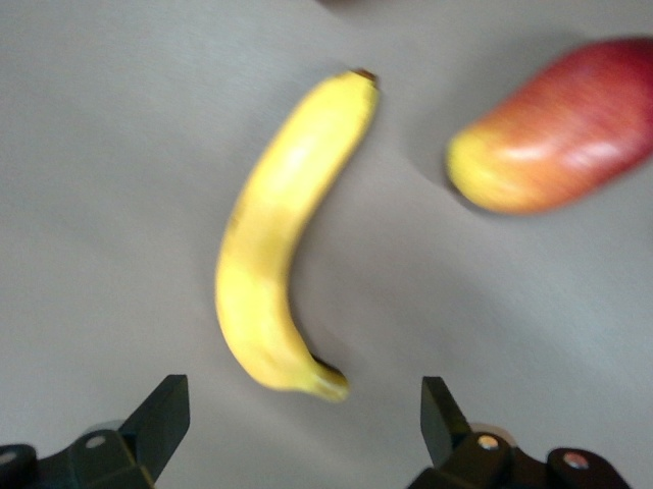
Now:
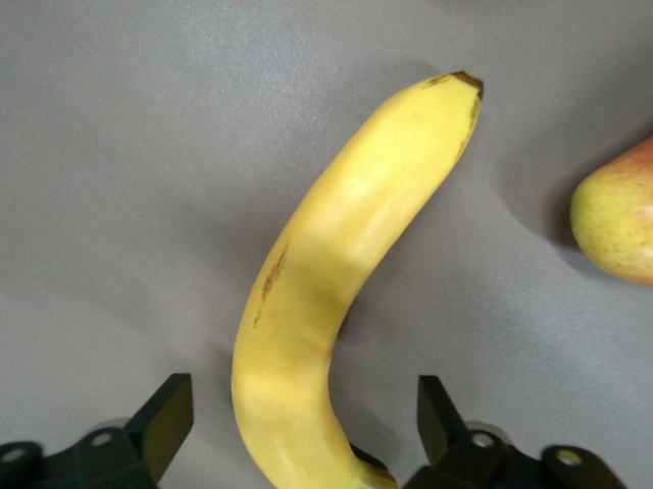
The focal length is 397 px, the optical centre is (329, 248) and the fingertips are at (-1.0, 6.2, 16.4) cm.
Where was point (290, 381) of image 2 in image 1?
[256, 292]
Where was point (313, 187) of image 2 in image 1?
[260, 160]
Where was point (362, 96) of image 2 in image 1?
[299, 90]
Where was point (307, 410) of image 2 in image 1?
[268, 313]
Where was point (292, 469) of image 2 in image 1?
[264, 363]
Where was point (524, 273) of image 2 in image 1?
[428, 213]
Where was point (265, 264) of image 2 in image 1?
[233, 212]
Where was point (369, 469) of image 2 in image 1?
[325, 369]
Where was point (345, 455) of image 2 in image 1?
[303, 356]
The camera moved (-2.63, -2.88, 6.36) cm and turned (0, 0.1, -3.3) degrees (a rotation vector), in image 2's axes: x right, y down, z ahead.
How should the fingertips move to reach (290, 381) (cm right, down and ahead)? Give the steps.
Same point in image 1: (256, 292)
Lens distortion: small
With the camera's turn undone = (256, 292) rotated by (0, -0.1, 3.3) degrees = (253, 288)
Disparity in y = 288 - 381 = -93 px
Pixels from centre = 288 - 248 = 40 px
Depth = (focal length * move down - pixels from centre * move ahead) / disparity = (397 * (-2.88) - 40 * 6.36) / (-93) = (-1143.36 - 254.4) / (-93) = -1397.76 / (-93) = 15.0 cm
Right of the camera = (x - centre x) * depth / focal length = (290 - 329) * 15.0 / 397 = -1.5 cm
Down from the camera = (y - centre y) * depth / focal length = (381 - 248) * 15.0 / 397 = 5.0 cm
Offset = (right, down, depth) - fingertips = (-1.5, 5.0, 15.0) - (-1.0, 6.2, 16.4) = (-0.5, -1.2, -1.4) cm
If I closed now, would that point be between the fingertips? maybe
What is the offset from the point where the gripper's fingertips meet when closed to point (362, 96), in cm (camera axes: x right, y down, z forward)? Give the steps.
Same point in image 1: (299, 90)
Lens distortion: small
With the camera's turn undone = (299, 90) rotated by (0, -0.1, 3.3) degrees = (307, 88)
Disparity in x = 307 - 362 = -55 px
Pixels from centre = 307 - 329 = -22 px
Depth = (focal length * move right - pixels from centre * move ahead) / disparity = (397 * (-2.63) - (-22) * 6.36) / (-55) = (-1044.11 - (-139.92)) / (-55) = -904.19 / (-55) = 16.4 cm
Right of the camera = (x - centre x) * depth / focal length = (362 - 329) * 16.4 / 397 = 1.4 cm
Down from the camera = (y - centre y) * depth / focal length = (96 - 248) * 16.4 / 397 = -6.3 cm
Offset = (right, down, depth) - fingertips = (1.4, -6.3, 16.4) - (-1.0, 6.2, 16.4) = (2.4, -12.5, 0.0) cm
If I closed now, would that point be between the fingertips? no
